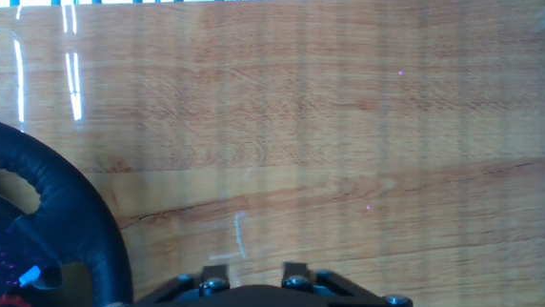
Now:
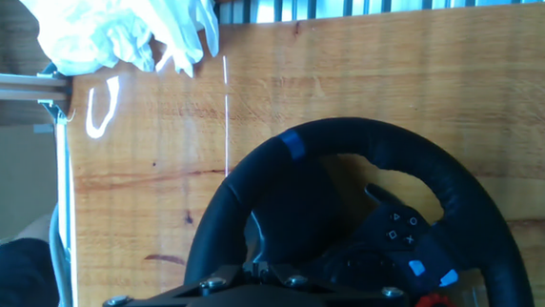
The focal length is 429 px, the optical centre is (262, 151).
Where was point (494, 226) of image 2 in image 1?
[90, 214]
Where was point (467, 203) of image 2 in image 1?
[59, 193]
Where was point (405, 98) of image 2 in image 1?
[41, 96]
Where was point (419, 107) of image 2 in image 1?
[56, 105]
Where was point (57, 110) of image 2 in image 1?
out of view
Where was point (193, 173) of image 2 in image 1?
out of view
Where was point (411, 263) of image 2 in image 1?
out of view
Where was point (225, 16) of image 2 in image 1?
out of view
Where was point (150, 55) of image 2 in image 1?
out of view
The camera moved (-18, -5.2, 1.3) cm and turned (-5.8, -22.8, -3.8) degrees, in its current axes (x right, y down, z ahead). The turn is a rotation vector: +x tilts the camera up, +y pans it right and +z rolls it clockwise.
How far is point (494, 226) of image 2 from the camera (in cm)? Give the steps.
Match in image 1: (90, 214)
Lens distortion: small
Without the rotation = (90, 214) rotated by (5.8, 22.8, 3.8) degrees = (268, 162)
Disparity in x = 268 - 494 = -226 px
Pixels from centre = 268 - 262 = 6 px
Depth = (focal length · move right - pixels from centre · move ahead) / disparity = (429 · (-18) - 6 · 1.3) / (-226) = (-7722 - 7.8) / (-226) = -7729.8 / (-226) = 34.2 cm
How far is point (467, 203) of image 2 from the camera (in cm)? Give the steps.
Match in image 1: (59, 193)
Lens distortion: small
Without the rotation = (59, 193) rotated by (5.8, 22.8, 3.8) degrees = (243, 140)
Disparity in x = 243 - 467 = -224 px
Pixels from centre = 243 - 262 = -19 px
Depth = (focal length · move right - pixels from centre · move ahead) / disparity = (429 · (-18) - (-19) · 1.3) / (-224) = (-7722 - (-24.7)) / (-224) = -7697.3 / (-224) = 34.4 cm
